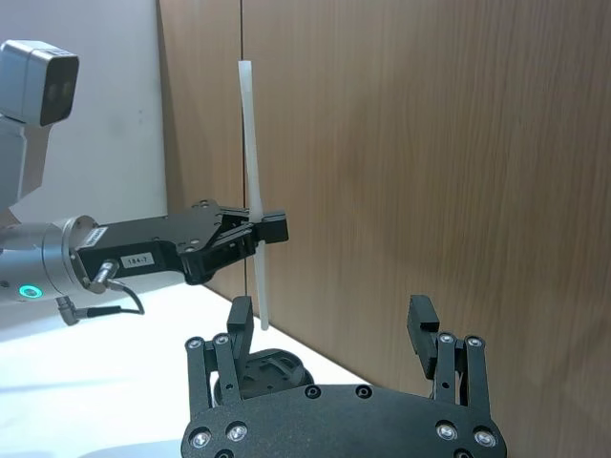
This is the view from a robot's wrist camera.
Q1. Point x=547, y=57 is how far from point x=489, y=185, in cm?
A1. 11.2 cm

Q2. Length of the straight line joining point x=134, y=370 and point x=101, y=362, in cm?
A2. 5.9 cm

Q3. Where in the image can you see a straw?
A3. x=253, y=190

